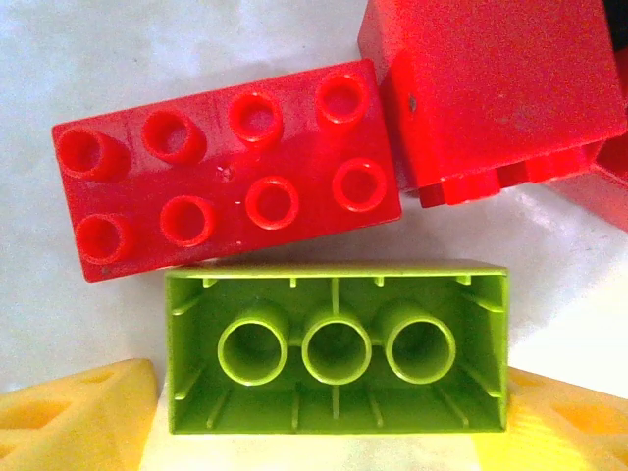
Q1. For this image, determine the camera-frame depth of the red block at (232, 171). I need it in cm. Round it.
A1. The depth is 7 centimetres.

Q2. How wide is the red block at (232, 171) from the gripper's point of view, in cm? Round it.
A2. Around 3 centimetres across.

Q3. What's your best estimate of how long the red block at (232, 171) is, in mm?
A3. Somewhere around 61 millimetres.

